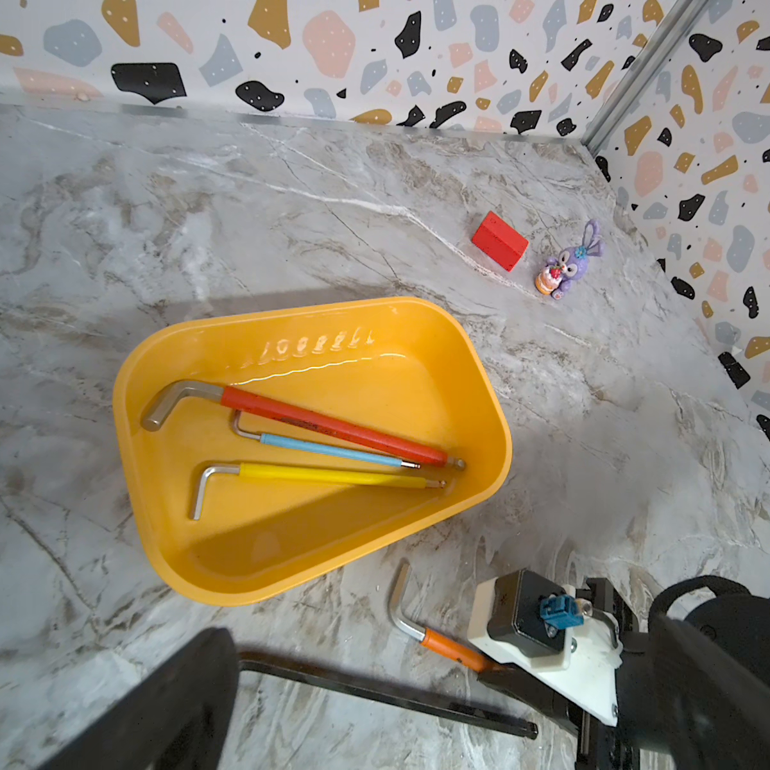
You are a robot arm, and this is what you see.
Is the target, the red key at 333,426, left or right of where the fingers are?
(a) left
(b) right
(a) left
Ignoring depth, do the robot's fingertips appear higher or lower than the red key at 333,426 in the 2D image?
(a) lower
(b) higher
(a) lower
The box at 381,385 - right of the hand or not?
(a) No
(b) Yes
(a) No
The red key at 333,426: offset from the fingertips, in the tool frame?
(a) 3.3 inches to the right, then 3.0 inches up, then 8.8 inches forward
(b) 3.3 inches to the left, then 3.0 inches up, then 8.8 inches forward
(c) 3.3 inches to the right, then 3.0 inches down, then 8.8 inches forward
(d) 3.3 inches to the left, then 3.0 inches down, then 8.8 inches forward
(d) 3.3 inches to the left, then 3.0 inches down, then 8.8 inches forward
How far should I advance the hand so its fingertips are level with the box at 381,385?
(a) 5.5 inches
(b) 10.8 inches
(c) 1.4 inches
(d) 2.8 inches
(b) 10.8 inches
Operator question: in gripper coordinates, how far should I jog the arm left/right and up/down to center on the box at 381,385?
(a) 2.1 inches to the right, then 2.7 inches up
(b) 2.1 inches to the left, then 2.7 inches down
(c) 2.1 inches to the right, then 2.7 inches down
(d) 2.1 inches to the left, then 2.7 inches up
(b) 2.1 inches to the left, then 2.7 inches down
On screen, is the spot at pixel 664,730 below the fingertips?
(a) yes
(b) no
(a) yes
